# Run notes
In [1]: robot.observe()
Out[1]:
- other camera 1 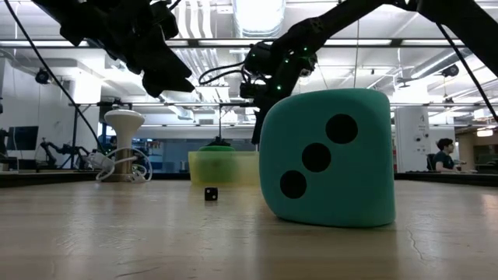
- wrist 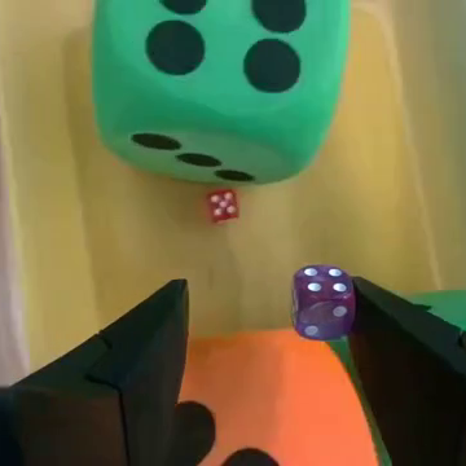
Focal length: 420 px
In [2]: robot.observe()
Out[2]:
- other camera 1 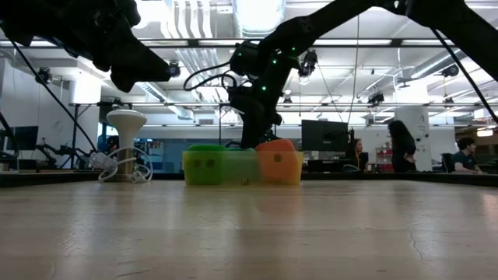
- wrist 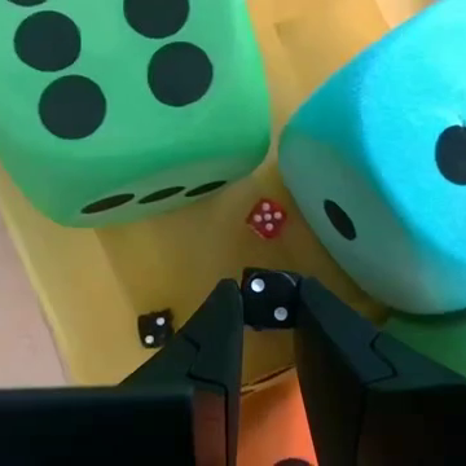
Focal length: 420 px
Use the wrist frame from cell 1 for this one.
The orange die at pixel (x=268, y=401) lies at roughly 4 in from the camera.
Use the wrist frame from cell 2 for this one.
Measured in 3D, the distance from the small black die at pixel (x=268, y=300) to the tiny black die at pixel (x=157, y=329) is 4 in.
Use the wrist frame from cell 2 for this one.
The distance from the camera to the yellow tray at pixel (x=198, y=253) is 7 in.
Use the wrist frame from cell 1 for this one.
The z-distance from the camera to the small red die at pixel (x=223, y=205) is 8 in.
